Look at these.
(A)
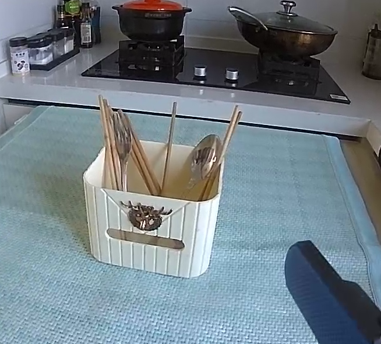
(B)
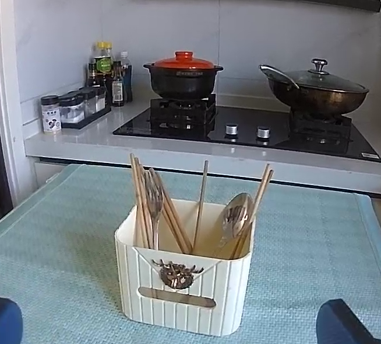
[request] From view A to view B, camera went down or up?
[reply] up
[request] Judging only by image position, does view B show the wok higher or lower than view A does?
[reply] lower
